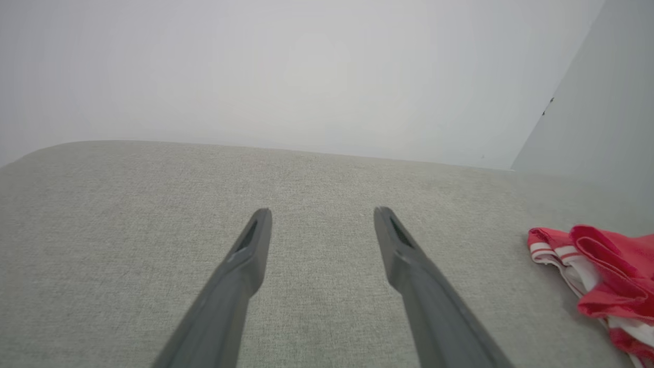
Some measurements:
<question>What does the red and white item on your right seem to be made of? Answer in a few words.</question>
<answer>Soft fabric</answer>
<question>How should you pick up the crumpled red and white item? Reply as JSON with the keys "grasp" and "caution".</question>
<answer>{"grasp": "pinch a raised fold between the fingertips", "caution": "lift slowly so it doesn't slip or snag"}</answer>
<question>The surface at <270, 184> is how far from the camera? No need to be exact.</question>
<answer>32 centimetres.</answer>
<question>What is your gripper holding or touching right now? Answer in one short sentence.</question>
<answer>Your gripper is open and isn't holding anything.</answer>
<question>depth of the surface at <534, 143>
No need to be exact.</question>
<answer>71 centimetres.</answer>
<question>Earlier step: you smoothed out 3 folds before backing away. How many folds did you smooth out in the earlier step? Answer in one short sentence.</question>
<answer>You smoothed out 3 folds.</answer>
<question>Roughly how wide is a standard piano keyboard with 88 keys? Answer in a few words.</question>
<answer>About 1.2 metres</answer>
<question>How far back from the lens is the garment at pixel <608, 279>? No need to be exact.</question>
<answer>21 centimetres.</answer>
